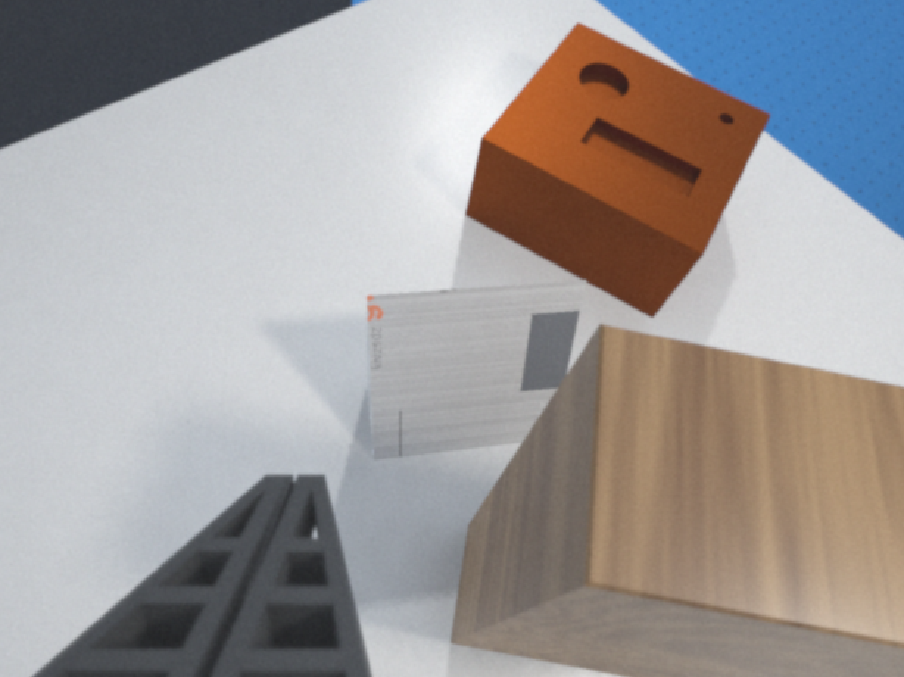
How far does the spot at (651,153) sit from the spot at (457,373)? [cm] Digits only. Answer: 17.8
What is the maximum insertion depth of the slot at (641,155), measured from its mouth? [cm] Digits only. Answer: 0.7
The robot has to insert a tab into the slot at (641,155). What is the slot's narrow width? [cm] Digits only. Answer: 2.4
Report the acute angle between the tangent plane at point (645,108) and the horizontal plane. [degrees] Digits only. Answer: 0
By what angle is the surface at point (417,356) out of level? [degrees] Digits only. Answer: 66
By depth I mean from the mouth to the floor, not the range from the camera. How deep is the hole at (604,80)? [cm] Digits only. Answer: 0.8
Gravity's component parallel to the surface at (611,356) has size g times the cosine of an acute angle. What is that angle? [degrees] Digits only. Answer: 90
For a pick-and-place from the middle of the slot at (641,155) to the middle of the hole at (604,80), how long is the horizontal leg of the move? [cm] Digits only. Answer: 6.0
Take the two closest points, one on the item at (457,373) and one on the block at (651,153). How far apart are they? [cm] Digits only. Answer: 7.0
